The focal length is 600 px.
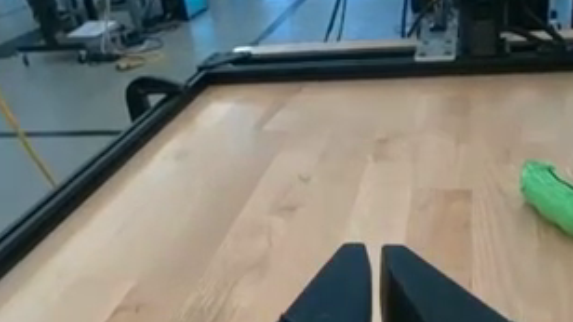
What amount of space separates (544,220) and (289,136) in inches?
11.18

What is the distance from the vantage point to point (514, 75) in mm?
708

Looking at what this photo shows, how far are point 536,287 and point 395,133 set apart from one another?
0.874ft

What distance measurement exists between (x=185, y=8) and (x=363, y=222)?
14.565 feet

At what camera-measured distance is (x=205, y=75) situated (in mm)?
824

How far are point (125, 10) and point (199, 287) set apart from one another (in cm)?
468.0

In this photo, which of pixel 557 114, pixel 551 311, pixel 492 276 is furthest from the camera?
pixel 557 114

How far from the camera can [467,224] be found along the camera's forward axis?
0.44 meters

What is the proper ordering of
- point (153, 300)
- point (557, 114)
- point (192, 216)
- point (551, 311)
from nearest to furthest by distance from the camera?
point (551, 311), point (153, 300), point (192, 216), point (557, 114)

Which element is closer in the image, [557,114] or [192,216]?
[192,216]

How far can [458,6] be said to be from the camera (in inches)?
28.59

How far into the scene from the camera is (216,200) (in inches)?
20.99

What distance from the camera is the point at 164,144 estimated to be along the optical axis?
66.6 centimetres

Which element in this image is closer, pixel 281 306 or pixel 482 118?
pixel 281 306

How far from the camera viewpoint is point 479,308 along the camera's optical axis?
77mm

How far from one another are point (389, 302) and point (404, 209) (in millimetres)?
389

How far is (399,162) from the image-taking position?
54.5cm

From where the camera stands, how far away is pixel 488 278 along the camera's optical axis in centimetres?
38.2

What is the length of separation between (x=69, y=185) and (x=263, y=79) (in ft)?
1.06

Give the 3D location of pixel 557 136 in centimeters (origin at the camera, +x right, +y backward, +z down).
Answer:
(25.3, -54.7, -2.3)

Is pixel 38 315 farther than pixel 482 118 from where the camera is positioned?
No

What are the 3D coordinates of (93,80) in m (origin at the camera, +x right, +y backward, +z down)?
(-1.221, -3.923, -0.509)

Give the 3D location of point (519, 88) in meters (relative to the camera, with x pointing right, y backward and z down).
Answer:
(0.265, -0.670, -0.082)
